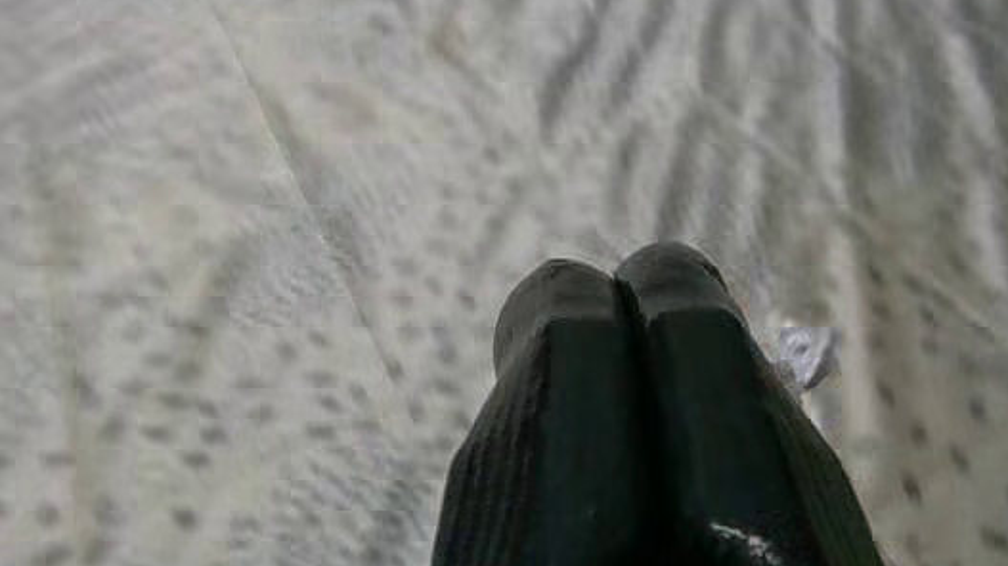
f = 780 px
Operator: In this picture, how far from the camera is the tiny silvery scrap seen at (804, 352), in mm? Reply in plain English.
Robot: Close to 266 mm.
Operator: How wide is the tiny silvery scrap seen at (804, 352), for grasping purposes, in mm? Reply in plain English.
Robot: Best guess: 19 mm.
